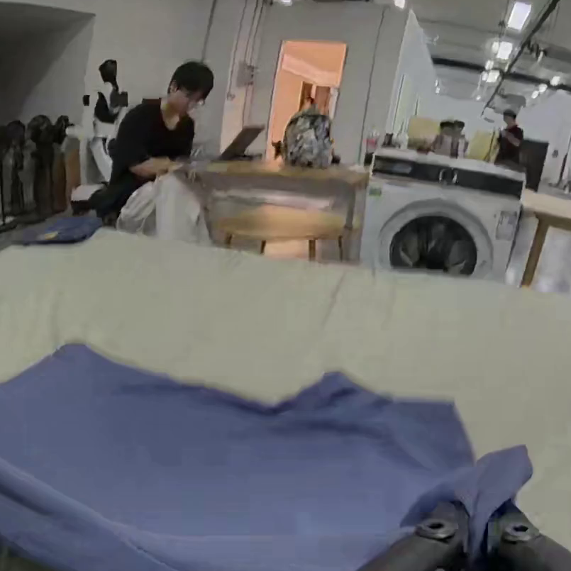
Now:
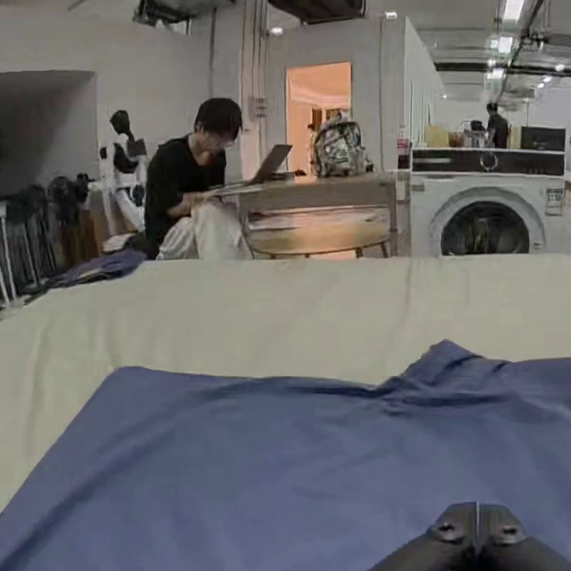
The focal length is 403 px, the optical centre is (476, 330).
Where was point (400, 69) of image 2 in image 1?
[395, 58]
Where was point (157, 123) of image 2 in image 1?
[144, 76]
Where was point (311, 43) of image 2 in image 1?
[312, 18]
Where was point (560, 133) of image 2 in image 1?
[543, 146]
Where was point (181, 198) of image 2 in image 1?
[149, 161]
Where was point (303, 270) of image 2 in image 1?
[241, 266]
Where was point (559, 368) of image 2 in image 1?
[438, 411]
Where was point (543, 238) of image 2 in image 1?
[491, 258]
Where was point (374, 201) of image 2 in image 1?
[335, 194]
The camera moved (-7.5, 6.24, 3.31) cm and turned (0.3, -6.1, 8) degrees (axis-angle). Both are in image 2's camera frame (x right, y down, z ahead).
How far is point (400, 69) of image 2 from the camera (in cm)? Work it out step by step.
In image 1: (395, 58)
Lens distortion: too large to triangulate
Depth ≈ 530.6 cm
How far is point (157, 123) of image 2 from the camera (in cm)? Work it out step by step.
In image 1: (144, 76)
Lens distortion: too large to triangulate
Depth ≈ 382.3 cm
